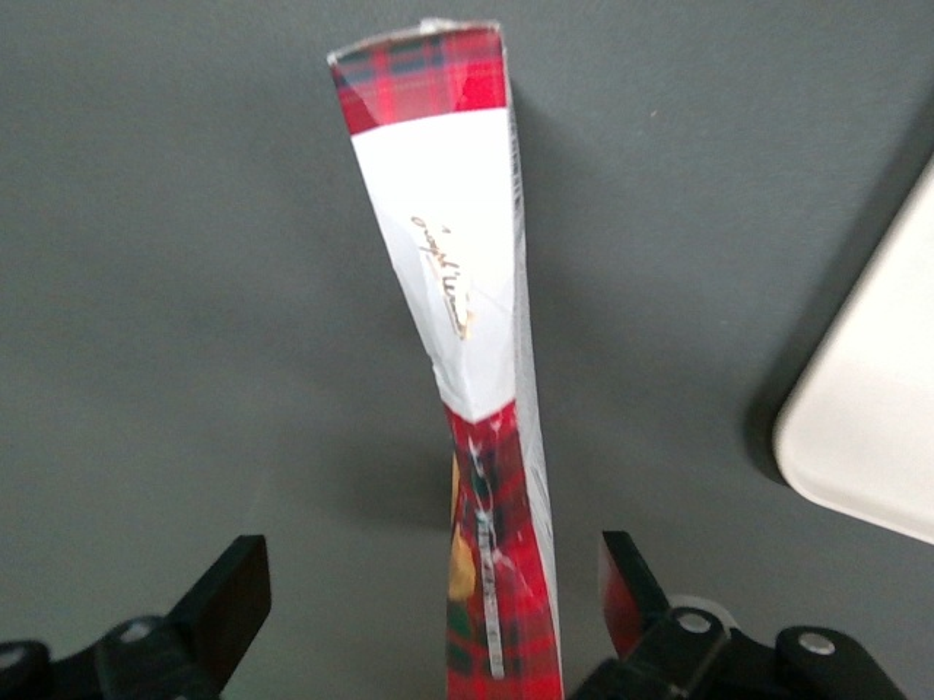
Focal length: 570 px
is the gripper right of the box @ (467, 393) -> No
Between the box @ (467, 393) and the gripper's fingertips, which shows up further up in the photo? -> The box @ (467, 393)
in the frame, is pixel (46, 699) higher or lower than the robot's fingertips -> Lower
